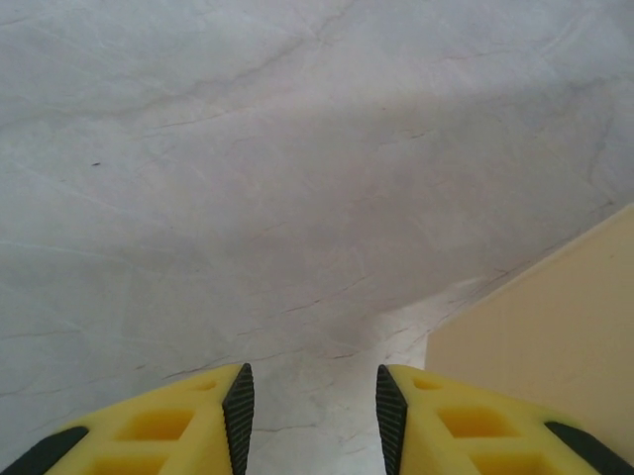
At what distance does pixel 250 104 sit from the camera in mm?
175

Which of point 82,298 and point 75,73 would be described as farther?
point 75,73

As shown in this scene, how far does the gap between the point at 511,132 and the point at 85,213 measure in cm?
21.7

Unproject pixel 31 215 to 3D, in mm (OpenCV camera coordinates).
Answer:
(-98, -8, 134)

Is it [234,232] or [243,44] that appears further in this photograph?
[243,44]

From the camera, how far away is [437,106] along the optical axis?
0.685 ft

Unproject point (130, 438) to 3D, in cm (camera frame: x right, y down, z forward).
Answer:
(-3.0, 3.3, 6.3)

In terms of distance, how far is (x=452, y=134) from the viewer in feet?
0.67

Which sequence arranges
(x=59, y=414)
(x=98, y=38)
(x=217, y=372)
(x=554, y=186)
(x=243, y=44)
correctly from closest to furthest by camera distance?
(x=217, y=372), (x=59, y=414), (x=98, y=38), (x=243, y=44), (x=554, y=186)

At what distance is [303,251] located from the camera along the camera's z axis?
15.9cm

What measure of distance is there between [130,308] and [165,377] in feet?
0.09

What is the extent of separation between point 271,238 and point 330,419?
0.07 metres

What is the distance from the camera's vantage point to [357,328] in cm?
15.5

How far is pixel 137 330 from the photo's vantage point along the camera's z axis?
132 millimetres

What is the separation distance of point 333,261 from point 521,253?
3.93 inches

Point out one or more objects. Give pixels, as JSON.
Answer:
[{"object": "paper box", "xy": [555, 328]}]

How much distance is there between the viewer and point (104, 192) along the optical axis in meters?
0.14

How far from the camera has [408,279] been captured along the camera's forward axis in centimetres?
16.9
